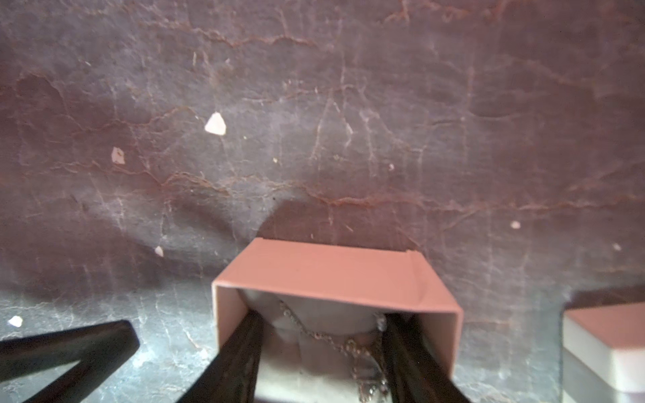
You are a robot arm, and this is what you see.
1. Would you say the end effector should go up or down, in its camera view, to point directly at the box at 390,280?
up
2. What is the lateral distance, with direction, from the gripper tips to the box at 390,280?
right 0.9in
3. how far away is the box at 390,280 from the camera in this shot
around 3.0in
